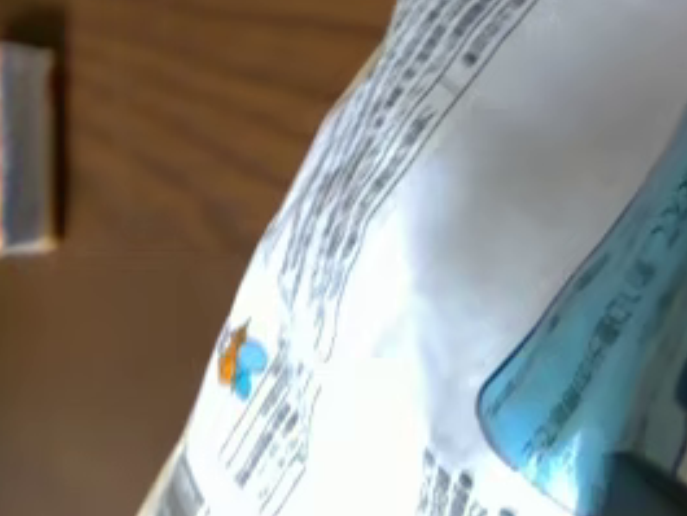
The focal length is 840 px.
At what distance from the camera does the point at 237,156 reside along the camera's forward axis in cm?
22.8

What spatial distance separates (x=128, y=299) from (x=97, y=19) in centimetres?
9.4

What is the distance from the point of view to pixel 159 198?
255 mm

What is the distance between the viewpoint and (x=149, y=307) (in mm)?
262

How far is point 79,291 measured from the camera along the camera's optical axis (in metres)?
0.292

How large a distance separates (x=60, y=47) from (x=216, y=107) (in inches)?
3.64

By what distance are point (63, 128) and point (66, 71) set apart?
0.067 ft

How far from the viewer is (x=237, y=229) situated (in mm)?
230

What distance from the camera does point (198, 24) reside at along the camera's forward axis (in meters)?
0.236

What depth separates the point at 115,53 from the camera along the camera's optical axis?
0.266 meters

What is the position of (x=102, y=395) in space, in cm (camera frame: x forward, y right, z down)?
(28.6, -8.4, 4.8)

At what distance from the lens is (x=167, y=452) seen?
10.25 inches

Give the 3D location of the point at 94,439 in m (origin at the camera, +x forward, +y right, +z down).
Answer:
(0.291, -0.089, 0.065)

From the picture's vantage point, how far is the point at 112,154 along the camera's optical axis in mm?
271

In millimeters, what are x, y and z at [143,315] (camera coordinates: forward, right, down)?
(265, -64, 18)
